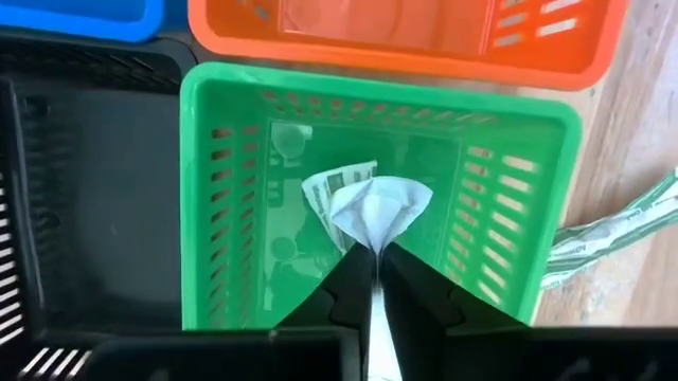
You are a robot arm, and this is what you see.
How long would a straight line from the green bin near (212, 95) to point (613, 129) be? Roughly 16.6 centimetres
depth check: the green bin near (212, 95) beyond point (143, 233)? No
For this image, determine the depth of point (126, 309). Roughly 16.7 centimetres
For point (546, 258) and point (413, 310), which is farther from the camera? Point (546, 258)
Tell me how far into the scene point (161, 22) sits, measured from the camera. Roughly 8.6 centimetres
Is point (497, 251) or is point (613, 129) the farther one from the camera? Point (613, 129)
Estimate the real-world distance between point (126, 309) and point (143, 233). Roughly 4.2 centimetres
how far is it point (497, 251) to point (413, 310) Roughly 6.5 centimetres
